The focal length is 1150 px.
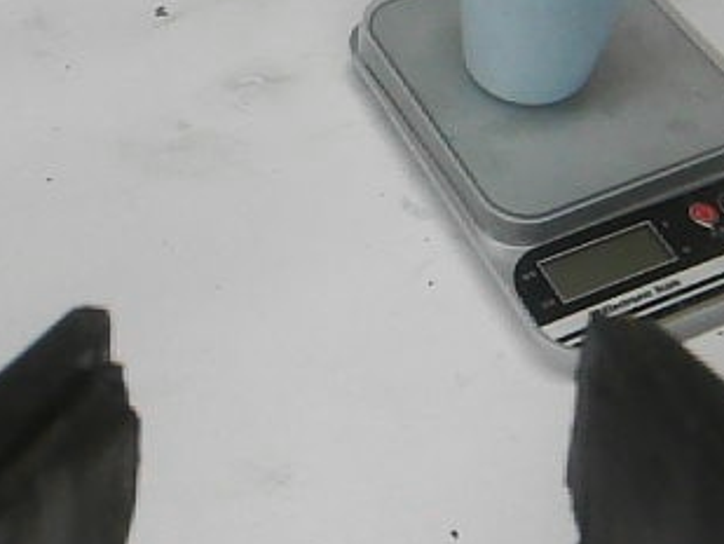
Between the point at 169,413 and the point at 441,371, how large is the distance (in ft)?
0.34

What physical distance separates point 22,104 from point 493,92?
0.718 ft

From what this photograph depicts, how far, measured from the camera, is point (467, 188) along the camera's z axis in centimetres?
46.6

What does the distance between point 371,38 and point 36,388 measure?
428 millimetres

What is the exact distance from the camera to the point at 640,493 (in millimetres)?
104

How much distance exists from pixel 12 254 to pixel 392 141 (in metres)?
0.17

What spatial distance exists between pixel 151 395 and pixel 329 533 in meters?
0.09

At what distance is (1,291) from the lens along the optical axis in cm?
47.0

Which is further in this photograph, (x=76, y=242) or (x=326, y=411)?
(x=76, y=242)

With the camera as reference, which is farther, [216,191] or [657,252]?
[216,191]

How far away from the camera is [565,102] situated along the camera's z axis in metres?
0.49

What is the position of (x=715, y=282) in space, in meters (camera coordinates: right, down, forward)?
(0.140, 0.004, 0.459)

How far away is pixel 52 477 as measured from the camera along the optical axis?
0.10 m

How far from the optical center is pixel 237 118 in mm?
529

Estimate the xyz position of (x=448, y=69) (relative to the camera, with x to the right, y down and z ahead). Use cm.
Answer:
(3.8, -8.9, 49.9)

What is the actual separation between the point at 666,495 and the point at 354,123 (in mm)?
441

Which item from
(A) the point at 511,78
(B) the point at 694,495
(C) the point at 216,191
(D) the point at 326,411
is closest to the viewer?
(B) the point at 694,495

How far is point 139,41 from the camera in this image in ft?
1.83

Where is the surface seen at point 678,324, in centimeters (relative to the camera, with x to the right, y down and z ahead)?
(12.4, 2.0, 45.7)

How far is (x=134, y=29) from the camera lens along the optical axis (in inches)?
22.15

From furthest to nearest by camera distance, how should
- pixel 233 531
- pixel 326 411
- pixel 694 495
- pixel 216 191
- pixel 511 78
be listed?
pixel 216 191 > pixel 511 78 > pixel 326 411 > pixel 233 531 > pixel 694 495

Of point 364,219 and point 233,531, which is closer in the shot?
point 233,531

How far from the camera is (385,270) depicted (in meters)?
0.48
